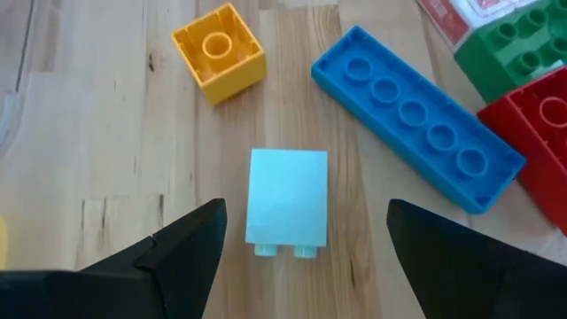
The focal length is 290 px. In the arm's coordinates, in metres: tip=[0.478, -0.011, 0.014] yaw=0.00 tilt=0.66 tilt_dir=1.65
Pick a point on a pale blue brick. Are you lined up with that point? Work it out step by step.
Pale blue brick: pixel (288, 203)
Where the gripper would land, going straight down: (311, 214)
Offset right in the picture ≈ -0.010 m
Offset up in the picture ≈ 0.004 m
Picture right, in the arm's axes = (cos(yaw), sin(yaw)) = (cos(0.00), sin(0.00)) = (1.000, 0.000)
Picture up, in the arm's axes = (-sin(yaw), cos(yaw)) = (0.000, 1.000)
Move = offset right × picture right + offset up × picture up = -0.010 × (1.000, 0.000) + 0.004 × (0.000, 1.000) = (-0.010, 0.004) m
New position = tip + move = (0.478, -0.011) + (-0.010, 0.004) = (0.468, -0.007) m
Length of the move = √((-0.010)² + 0.004²) = 0.011 m
Lined up (within 0.02 m)? 0.011 < 0.02, so yes
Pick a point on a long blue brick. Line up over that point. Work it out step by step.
Long blue brick: pixel (415, 130)
Where the gripper would land, going straight down: (311, 214)
Offset right in the picture ≈ 0.047 m
Offset up in the picture ≈ 0.037 m
Picture right, in the arm's axes = (cos(yaw), sin(yaw)) = (cos(0.00), sin(0.00)) = (1.000, 0.000)
Picture up, in the arm's axes = (-sin(yaw), cos(yaw)) = (0.000, 1.000)
Move = offset right × picture right + offset up × picture up = 0.047 × (1.000, 0.000) + 0.037 × (0.000, 1.000) = (0.047, 0.037) m
New position = tip + move = (0.478, -0.011) + (0.047, 0.037) = (0.525, 0.026) m
Length of the move = √(0.047² + 0.037²) = 0.060 m
Lined up already (within 0.02 m)? 0.060 ≥ 0.02, so no
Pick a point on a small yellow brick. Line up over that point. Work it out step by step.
Small yellow brick: pixel (218, 50)
Where the gripper would land, going straight down: (311, 214)
Offset right in the picture ≈ -0.041 m
Offset up in the picture ≈ 0.074 m
Picture right, in the arm's axes = (cos(yaw), sin(yaw)) = (cos(0.00), sin(0.00)) = (1.000, 0.000)
Picture up, in the arm's axes = (-sin(yaw), cos(yaw)) = (0.000, 1.000)
Move = offset right × picture right + offset up × picture up = -0.041 × (1.000, 0.000) + 0.074 × (0.000, 1.000) = (-0.041, 0.074) m
New position = tip + move = (0.478, -0.011) + (-0.041, 0.074) = (0.437, 0.063) m
Length of the move = √((-0.041)² + 0.074²) = 0.085 m
Lined up already (within 0.02 m)? 0.085 ≥ 0.02, so no
